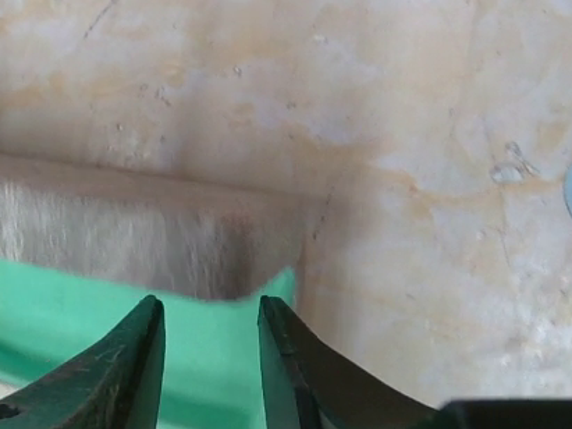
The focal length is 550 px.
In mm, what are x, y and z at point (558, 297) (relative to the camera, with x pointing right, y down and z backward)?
(78, 24, -165)

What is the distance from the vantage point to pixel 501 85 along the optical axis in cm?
16.6

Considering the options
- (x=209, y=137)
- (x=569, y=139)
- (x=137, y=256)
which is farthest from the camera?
(x=209, y=137)

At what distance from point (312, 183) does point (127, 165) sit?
67 mm

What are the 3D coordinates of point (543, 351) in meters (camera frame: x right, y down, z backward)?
(0.075, 0.040, -0.166)

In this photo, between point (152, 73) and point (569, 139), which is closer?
point (569, 139)

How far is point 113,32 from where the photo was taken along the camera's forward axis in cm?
19.0

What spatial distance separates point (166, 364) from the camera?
0.614ft

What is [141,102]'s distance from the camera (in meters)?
0.189

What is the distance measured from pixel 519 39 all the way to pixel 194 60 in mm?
100

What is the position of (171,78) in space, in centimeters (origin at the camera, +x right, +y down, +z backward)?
(-4.0, -4.7, -18.6)

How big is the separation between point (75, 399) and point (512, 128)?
0.141 meters

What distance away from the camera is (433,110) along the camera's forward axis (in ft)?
0.558

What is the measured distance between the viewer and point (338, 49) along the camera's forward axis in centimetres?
17.5

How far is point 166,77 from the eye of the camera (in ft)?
0.613

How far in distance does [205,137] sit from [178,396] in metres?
0.091

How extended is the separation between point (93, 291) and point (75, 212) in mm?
97

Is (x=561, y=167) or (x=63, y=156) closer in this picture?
(x=561, y=167)

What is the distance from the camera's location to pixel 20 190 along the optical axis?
10.6 cm

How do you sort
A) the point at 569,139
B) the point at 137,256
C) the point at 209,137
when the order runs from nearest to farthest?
the point at 137,256 → the point at 569,139 → the point at 209,137

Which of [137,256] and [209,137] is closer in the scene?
[137,256]

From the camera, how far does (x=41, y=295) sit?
0.196m
